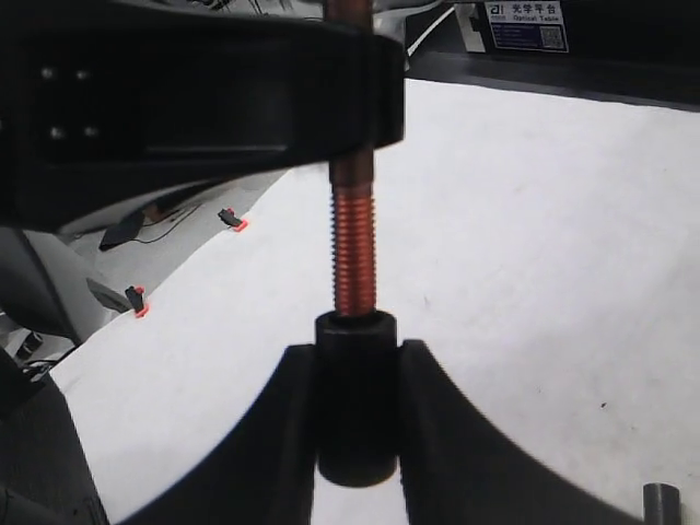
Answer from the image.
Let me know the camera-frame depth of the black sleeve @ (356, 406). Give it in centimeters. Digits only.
10.6
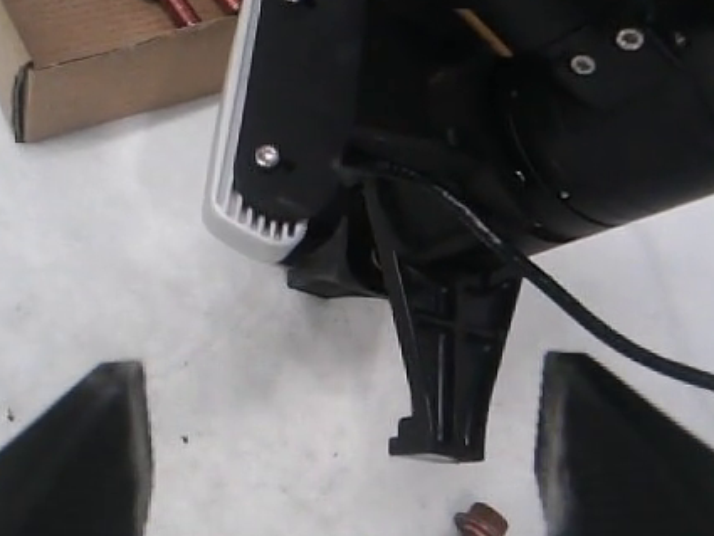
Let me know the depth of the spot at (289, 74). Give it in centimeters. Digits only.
16.9
